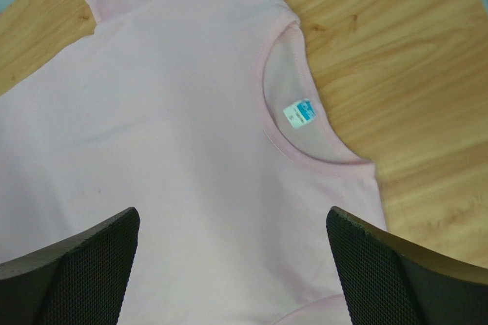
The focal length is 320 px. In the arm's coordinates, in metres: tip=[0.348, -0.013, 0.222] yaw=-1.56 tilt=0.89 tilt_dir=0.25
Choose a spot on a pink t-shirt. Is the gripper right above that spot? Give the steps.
Pink t-shirt: at (128, 128)
Where the gripper would land: (290, 184)
Gap right in the picture ≈ -0.209 m
Gap up in the picture ≈ 0.071 m
Picture right, in the arm's axes = (cos(yaw), sin(yaw)) = (cos(-1.56), sin(-1.56)) = (0.011, -1.000)
Picture up, in the arm's axes = (-sin(yaw), cos(yaw)) = (1.000, 0.011)
Move = gap right × picture right + gap up × picture up = -0.209 × (0.011, -1.000) + 0.071 × (1.000, 0.011) = (0.069, 0.210) m
Goal = tip + move = (0.348, -0.013) + (0.069, 0.210) = (0.417, 0.197) m
Length of the move = √(0.069² + 0.210²) = 0.221 m
Lined up (within 0.02 m)? 0.221 ≥ 0.02, so no
